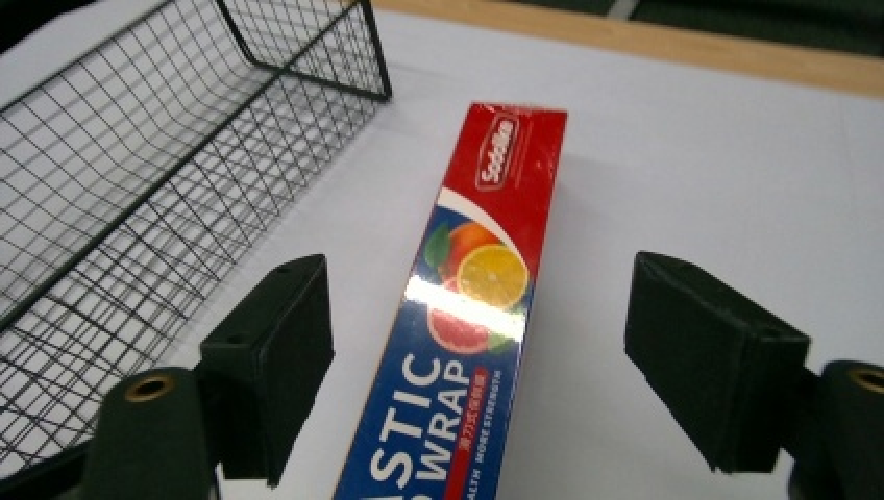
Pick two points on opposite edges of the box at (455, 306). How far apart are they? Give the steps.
True span ≈ 4.9 cm
Endpoints: (406, 296), (526, 321)
Span in the image = √((526 − 406)² + (321 − 296)²) = 123 px
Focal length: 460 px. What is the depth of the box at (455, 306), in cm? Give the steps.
Depth = focal length × true span / span in the image = 460 × 4.9 / 123 = 18.3 cm
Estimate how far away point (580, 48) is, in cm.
35.0
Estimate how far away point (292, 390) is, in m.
0.08
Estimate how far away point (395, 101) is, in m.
0.34
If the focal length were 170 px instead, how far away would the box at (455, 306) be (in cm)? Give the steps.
Depth = focal length × true span / span in the image = 170 × 4.9 / 123 = 6.8 cm
